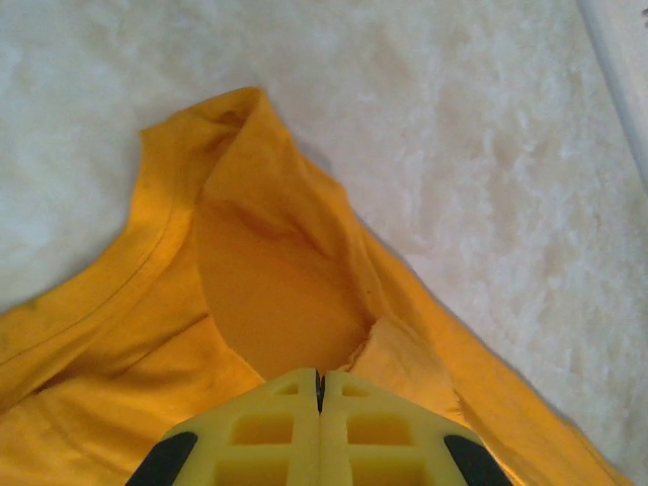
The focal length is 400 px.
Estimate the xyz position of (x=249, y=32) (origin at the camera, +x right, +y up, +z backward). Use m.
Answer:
(-0.043, 0.135, -0.250)

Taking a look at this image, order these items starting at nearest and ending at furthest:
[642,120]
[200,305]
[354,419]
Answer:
[354,419]
[200,305]
[642,120]

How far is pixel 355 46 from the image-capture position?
289 mm

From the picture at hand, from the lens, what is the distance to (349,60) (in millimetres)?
287

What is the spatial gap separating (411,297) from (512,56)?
257 mm

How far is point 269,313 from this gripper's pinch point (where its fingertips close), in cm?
14.3

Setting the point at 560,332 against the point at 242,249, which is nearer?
the point at 242,249

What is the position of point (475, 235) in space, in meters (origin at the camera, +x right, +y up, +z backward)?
(0.141, 0.010, -0.355)

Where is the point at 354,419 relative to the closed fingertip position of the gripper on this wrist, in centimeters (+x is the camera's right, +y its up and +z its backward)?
(0.6, 0.3, 2.2)

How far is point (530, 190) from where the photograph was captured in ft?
1.288

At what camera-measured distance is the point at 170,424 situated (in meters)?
0.219

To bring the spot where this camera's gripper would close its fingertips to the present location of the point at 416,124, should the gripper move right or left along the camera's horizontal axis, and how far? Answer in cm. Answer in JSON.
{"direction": "right", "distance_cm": 7.9}

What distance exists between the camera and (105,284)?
0.211 metres

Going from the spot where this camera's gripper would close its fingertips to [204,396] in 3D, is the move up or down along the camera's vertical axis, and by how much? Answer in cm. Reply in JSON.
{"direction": "down", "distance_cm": 5.3}

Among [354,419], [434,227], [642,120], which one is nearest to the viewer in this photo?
[354,419]

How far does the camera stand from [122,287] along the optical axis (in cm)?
21.4

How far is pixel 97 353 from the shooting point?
210 millimetres

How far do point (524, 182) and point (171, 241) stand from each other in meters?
0.335

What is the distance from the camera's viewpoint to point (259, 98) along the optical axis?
0.240 metres

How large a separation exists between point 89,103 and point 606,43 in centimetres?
54.3

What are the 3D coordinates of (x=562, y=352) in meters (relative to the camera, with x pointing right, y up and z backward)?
(0.266, -0.115, -0.427)

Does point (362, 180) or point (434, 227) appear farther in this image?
point (434, 227)

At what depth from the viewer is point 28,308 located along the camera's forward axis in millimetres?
197

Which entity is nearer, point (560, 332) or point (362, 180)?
point (362, 180)

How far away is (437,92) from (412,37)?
0.048 meters

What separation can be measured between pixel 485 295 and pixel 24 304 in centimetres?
34.4

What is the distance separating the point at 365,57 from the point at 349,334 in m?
0.201
